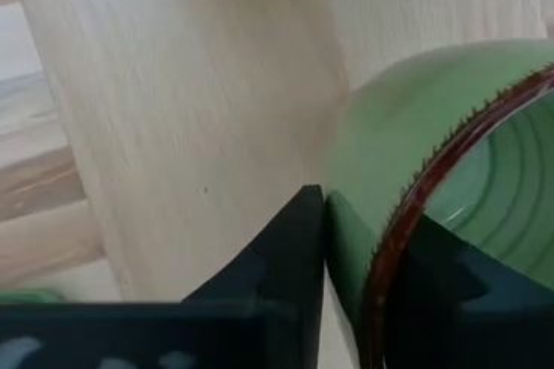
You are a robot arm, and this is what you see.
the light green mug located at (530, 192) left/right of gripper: right
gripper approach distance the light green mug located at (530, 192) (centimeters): 2.4
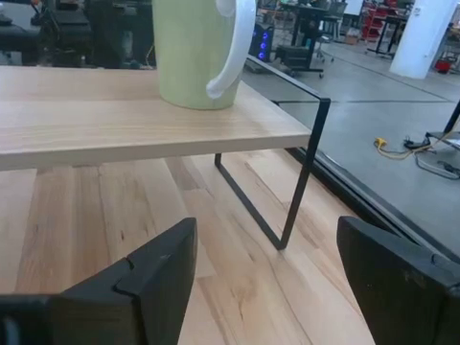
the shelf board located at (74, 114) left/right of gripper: left
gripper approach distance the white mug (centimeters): 18.3
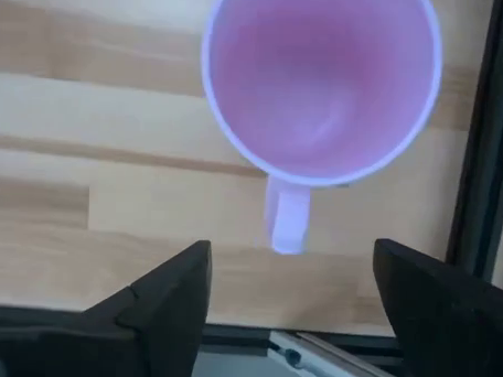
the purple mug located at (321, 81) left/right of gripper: right
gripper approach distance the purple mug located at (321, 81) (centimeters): 12.6
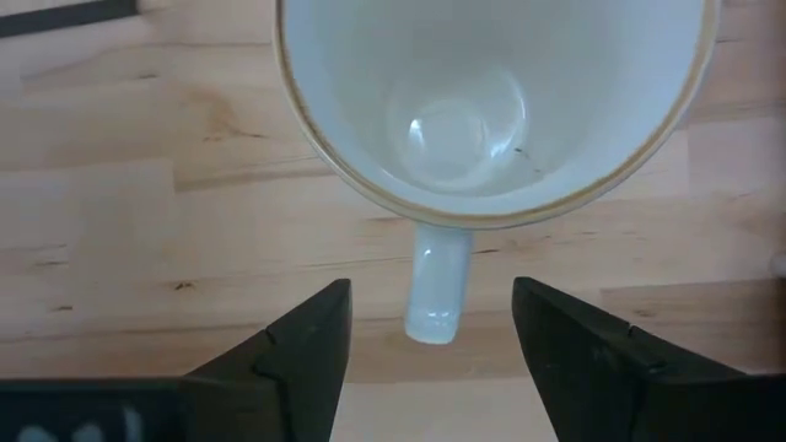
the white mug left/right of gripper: right
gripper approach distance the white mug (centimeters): 11.0
